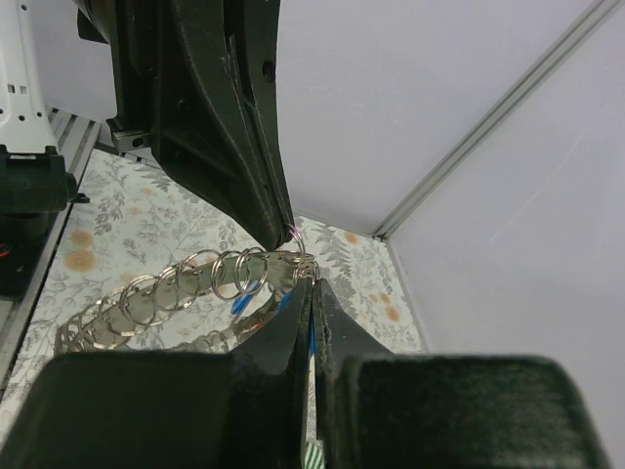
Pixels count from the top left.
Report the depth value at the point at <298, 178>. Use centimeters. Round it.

~91cm

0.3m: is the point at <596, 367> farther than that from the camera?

yes

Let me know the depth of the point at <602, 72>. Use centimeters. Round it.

~68cm

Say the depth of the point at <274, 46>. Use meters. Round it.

~0.18m

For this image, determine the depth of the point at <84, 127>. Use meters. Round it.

~0.70m

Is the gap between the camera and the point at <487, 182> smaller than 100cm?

yes

